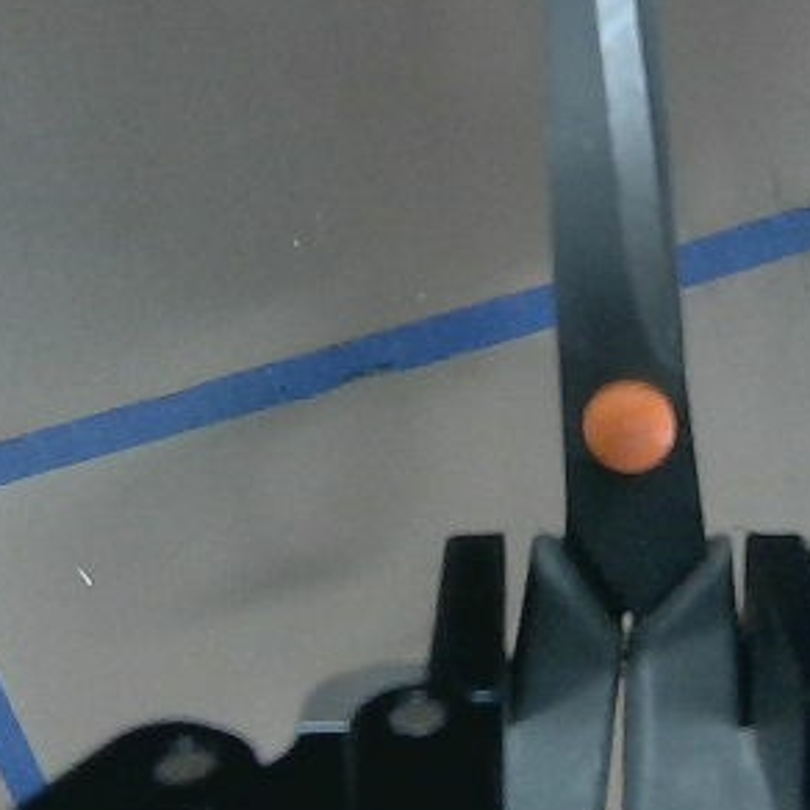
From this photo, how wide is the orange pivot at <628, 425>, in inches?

0.4

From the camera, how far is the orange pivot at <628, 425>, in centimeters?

14.1

